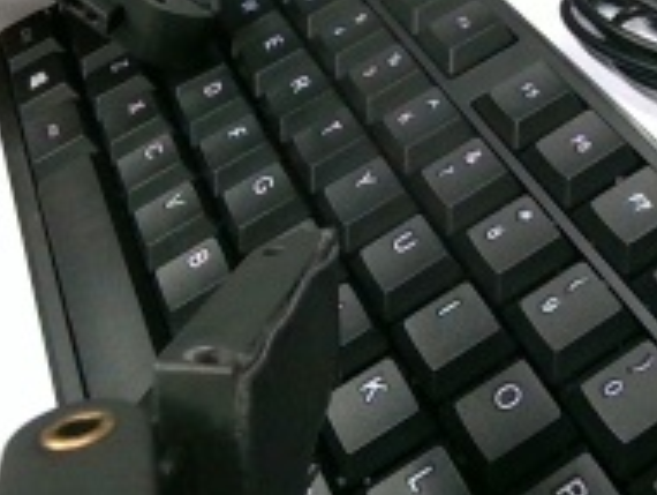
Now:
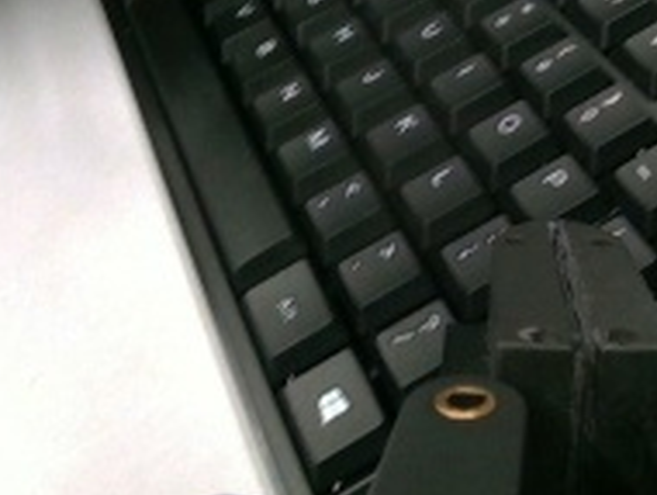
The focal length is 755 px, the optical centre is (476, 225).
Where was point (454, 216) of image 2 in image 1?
out of view
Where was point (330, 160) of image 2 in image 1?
hidden
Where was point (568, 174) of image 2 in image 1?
[592, 484]
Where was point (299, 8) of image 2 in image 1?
[242, 199]
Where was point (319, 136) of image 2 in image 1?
hidden
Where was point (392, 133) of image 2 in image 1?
[355, 401]
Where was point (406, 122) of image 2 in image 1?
[373, 386]
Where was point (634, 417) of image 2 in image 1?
on the gripper
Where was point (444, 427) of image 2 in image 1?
on the gripper
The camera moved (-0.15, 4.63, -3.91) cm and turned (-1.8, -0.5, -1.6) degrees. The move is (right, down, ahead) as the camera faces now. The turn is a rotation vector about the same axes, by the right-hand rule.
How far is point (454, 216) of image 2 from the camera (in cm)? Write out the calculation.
Same point in image 1: out of view, so can't triangulate
Depth: about 15.5 cm
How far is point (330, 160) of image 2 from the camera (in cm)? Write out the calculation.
Same point in image 1: hidden, so can't triangulate
Depth: about 17.0 cm
